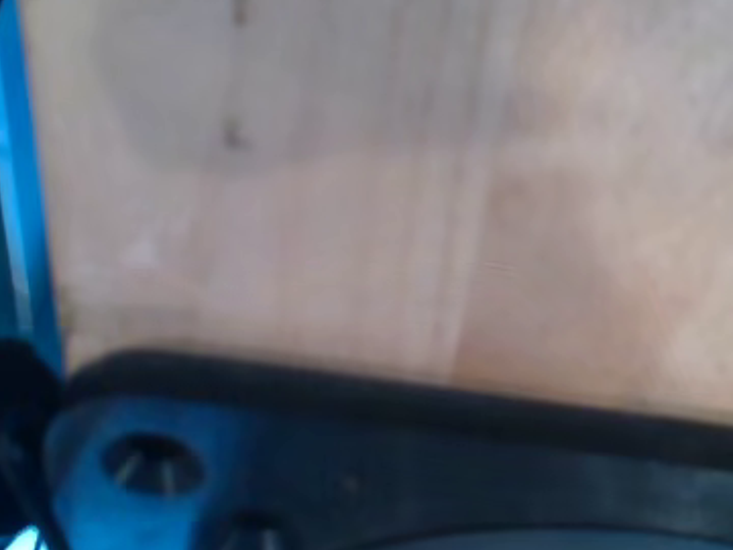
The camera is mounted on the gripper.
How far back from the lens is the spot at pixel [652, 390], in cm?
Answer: 13.1 cm
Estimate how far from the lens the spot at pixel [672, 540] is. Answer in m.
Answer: 0.137 m
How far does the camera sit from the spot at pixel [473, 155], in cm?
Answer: 11.2 cm
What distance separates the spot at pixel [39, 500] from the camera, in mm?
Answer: 147 mm
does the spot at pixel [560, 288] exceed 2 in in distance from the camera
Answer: yes
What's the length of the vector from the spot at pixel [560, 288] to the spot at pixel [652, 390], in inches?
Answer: 0.7 in
